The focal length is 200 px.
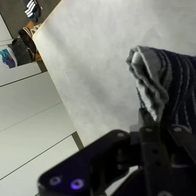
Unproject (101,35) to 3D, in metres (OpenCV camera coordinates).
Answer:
(0.011, -0.169, 0.543)

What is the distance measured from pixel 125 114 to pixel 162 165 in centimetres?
51.9

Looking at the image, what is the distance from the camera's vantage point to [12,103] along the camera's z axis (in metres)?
1.99

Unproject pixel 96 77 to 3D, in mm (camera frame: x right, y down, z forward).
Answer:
(-3, -65, 625)

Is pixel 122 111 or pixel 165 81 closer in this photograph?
pixel 165 81

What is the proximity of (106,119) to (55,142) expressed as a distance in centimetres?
161.7

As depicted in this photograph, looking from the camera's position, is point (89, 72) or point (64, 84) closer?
point (89, 72)

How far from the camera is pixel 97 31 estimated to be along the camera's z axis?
1.799 feet

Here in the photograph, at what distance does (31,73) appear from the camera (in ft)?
7.33

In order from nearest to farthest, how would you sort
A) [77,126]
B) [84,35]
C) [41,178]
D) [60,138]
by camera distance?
[41,178], [84,35], [77,126], [60,138]

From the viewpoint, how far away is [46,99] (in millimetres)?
2234

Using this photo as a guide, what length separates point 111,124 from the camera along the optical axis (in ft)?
2.19

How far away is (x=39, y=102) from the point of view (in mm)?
2170

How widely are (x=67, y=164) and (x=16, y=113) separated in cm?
204.7

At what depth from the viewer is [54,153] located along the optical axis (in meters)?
2.14

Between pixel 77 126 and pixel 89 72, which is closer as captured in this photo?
pixel 89 72

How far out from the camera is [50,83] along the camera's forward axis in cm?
232.9

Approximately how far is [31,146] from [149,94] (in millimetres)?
2027

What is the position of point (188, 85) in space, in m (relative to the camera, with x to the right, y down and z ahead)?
(0.079, -0.011, 0.167)

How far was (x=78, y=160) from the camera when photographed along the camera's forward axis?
0.10 meters

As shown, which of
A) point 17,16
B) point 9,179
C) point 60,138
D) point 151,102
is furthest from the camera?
point 17,16

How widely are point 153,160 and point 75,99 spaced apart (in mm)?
684

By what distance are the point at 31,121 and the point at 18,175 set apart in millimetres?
504
